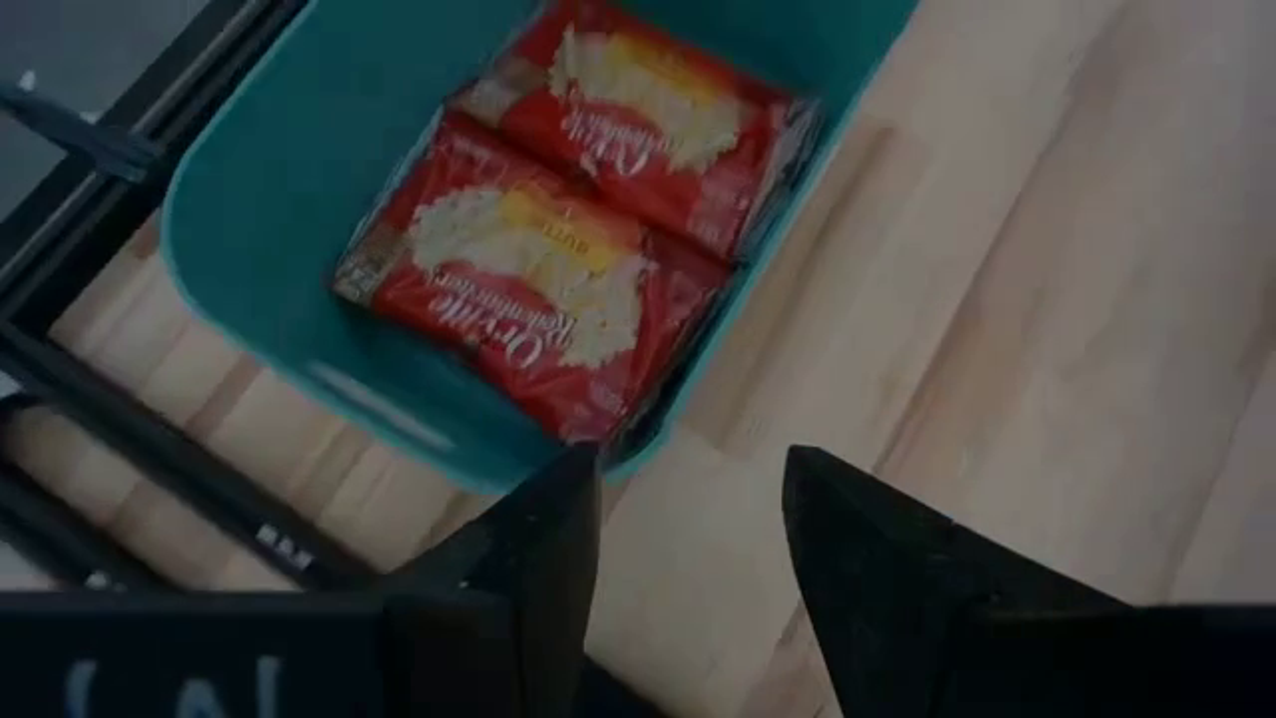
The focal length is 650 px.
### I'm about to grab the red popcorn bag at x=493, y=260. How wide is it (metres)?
0.093 m

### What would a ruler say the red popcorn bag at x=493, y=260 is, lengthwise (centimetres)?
15.1 cm

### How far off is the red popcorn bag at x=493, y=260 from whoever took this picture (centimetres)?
29.2 cm

